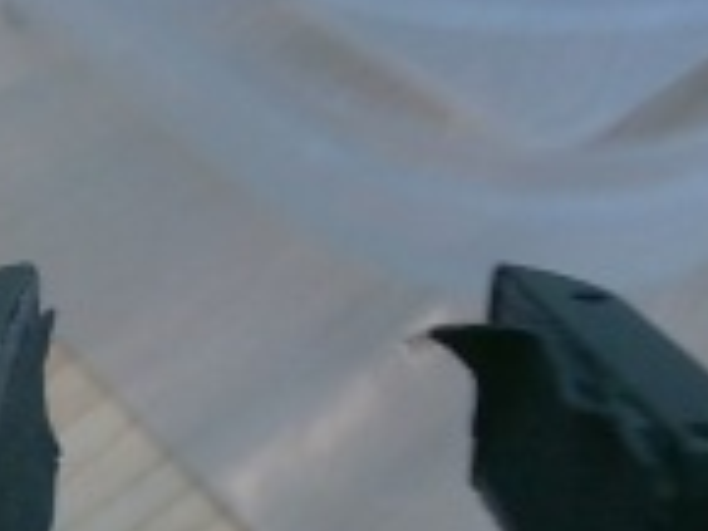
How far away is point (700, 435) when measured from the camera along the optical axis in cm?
8.3

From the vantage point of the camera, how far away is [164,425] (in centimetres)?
20.6

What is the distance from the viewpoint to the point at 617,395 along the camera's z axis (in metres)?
0.09

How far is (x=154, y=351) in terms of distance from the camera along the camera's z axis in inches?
7.83

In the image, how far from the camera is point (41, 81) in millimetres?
185

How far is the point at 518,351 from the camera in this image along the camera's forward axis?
10.3 centimetres

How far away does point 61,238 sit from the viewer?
202 millimetres

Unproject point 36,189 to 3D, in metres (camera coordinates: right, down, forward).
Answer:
(-0.061, -0.015, 0.201)

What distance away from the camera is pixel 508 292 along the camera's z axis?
110 mm

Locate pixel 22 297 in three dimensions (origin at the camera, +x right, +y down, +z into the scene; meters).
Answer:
(-0.033, 0.003, 0.102)

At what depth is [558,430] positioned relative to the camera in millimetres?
96
